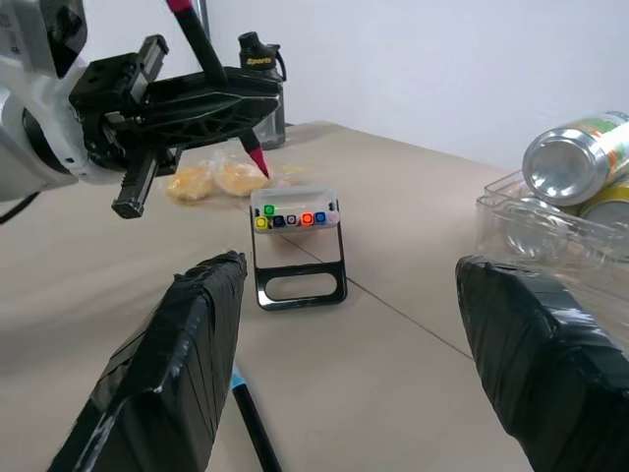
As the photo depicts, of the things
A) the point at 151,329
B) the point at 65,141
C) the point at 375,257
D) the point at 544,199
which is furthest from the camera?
the point at 375,257

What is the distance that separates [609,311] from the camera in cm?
30.0

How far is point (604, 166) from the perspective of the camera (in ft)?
0.944

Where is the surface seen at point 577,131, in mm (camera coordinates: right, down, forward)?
(210, -82, 302)

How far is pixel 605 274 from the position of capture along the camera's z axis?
0.303 meters

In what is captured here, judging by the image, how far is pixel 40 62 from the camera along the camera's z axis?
0.594 ft

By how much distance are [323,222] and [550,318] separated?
277 millimetres

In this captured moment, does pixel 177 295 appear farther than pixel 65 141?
No

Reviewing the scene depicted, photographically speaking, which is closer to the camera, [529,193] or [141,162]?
[141,162]

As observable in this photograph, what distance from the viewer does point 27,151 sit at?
8.34 inches

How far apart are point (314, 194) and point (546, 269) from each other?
0.218m

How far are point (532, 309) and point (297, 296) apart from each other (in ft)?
0.946

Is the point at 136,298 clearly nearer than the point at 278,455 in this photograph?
No

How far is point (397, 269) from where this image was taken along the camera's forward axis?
37.6cm

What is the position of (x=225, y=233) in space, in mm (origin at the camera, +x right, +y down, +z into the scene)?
(-101, -2, 462)

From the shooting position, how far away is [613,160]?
29.3 cm

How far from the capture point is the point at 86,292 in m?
0.365

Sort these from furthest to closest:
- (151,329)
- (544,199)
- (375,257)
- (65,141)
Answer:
(375,257)
(544,199)
(65,141)
(151,329)

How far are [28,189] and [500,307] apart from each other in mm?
264

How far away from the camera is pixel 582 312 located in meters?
0.064

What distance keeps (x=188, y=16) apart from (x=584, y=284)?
0.348 m

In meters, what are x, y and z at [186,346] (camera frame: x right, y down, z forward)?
(-0.020, 0.018, 0.061)
